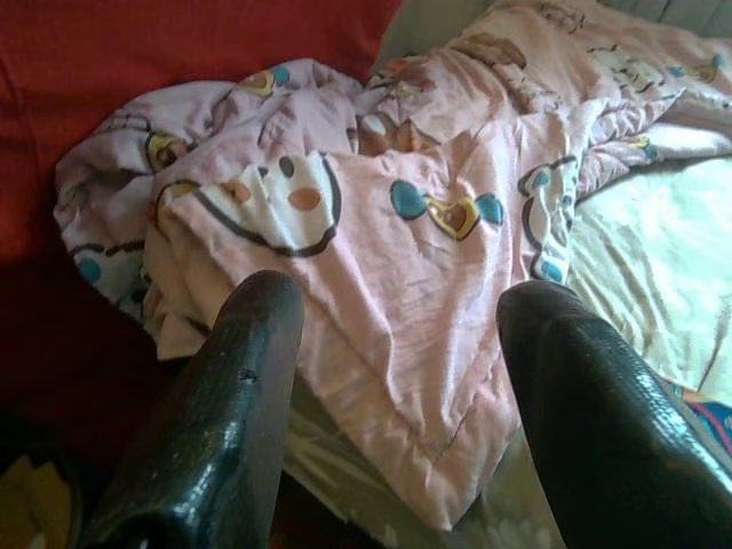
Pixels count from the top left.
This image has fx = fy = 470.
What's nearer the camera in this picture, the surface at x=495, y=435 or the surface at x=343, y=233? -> The surface at x=495, y=435.
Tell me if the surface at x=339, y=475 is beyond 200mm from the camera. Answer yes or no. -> Yes.
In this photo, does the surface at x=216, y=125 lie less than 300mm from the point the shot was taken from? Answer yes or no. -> No.
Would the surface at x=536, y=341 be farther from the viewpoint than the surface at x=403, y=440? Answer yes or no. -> No.
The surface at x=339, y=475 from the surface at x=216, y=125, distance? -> 432mm.
